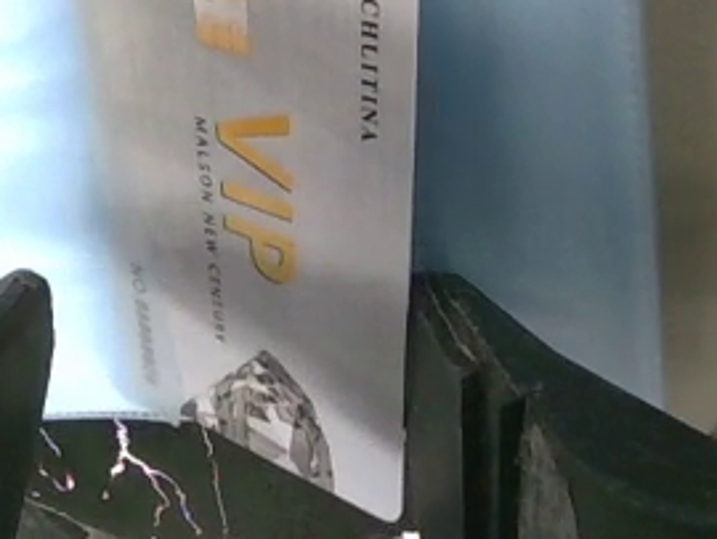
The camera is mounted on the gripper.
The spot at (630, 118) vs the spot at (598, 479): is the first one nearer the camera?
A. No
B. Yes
A
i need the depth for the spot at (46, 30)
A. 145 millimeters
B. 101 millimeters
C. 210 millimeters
A
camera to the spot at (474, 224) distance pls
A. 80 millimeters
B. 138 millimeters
B
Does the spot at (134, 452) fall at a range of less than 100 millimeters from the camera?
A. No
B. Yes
A
